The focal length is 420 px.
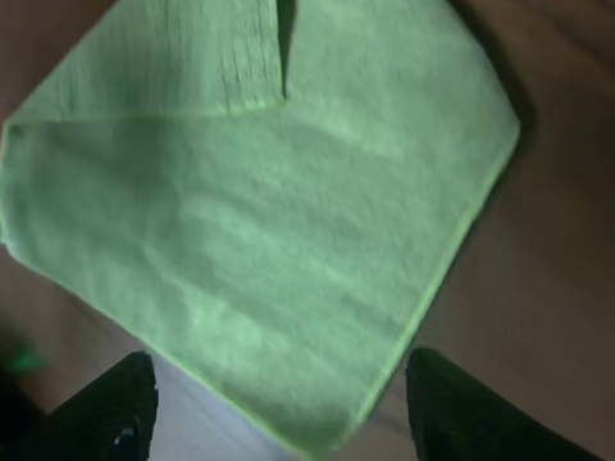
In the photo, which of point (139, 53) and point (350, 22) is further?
point (139, 53)

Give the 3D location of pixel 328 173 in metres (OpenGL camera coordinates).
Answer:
(0.011, 0.031, -0.225)

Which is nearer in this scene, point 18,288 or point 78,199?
point 78,199

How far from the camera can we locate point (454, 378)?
0.078m

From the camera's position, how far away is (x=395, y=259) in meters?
0.221

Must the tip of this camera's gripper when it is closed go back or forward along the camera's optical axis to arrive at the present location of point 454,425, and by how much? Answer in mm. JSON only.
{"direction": "back", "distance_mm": 21}

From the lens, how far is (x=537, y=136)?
0.198m

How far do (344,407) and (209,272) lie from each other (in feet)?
0.371

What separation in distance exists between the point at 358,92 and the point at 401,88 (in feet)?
0.071

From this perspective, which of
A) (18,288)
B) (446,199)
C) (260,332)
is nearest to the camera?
(446,199)

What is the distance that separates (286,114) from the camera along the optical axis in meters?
0.229

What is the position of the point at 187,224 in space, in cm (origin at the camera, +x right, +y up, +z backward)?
(-7.6, 0.4, -25.6)

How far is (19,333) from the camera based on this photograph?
31.4 centimetres

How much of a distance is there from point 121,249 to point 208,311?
7.6cm

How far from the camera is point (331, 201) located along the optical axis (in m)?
0.227

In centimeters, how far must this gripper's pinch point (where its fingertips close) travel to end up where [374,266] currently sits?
13.7

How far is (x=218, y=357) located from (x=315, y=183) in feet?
0.416

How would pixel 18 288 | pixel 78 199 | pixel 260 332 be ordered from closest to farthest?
1. pixel 260 332
2. pixel 78 199
3. pixel 18 288

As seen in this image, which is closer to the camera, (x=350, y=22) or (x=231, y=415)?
(x=350, y=22)

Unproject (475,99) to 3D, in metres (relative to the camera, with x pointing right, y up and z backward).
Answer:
(0.079, 0.062, -0.203)

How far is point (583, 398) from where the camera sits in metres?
0.207

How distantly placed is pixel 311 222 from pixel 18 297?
9.86 inches

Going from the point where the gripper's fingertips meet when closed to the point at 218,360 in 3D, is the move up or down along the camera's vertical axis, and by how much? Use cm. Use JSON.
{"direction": "down", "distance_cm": 4.8}

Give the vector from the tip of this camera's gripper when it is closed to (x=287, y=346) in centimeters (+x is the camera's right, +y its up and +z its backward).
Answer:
(-0.4, -3.4, -15.1)

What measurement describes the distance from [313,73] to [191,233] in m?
0.119

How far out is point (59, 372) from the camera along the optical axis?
1.006 feet

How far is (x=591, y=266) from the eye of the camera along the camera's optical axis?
0.652ft
